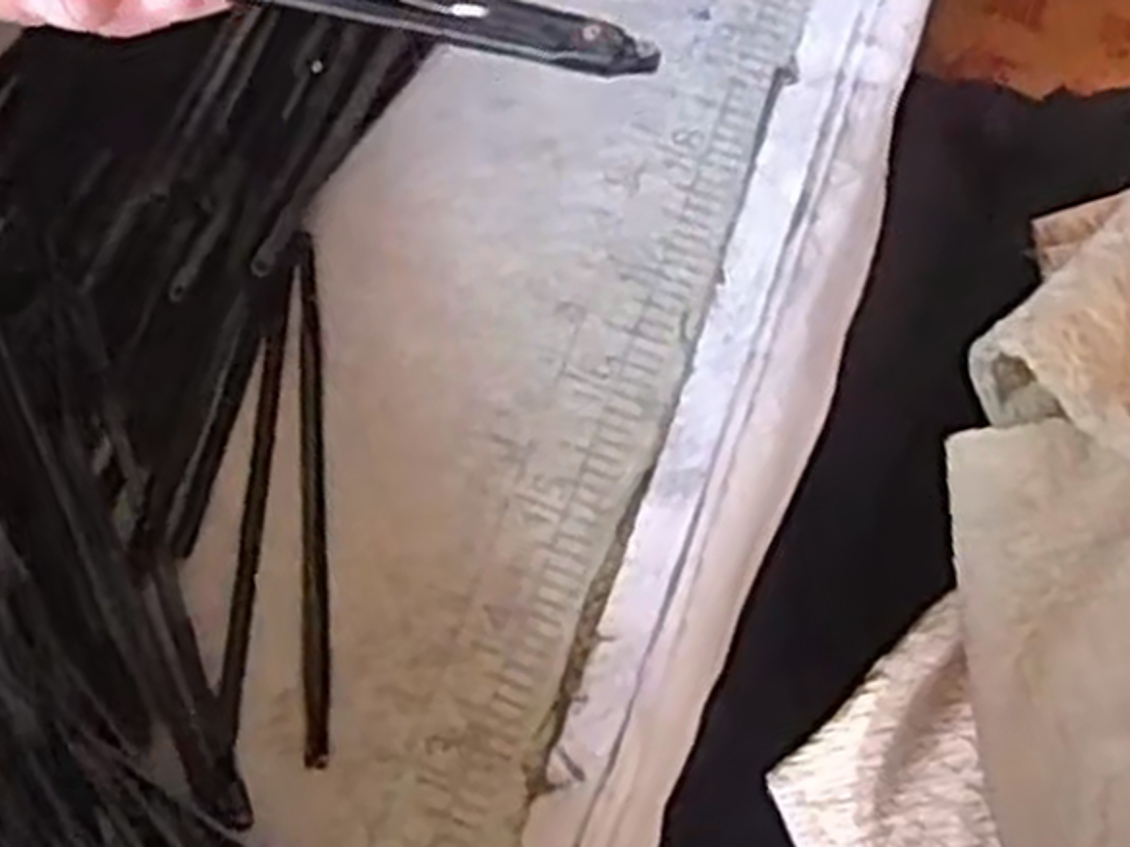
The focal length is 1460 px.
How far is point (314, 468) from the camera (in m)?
0.27
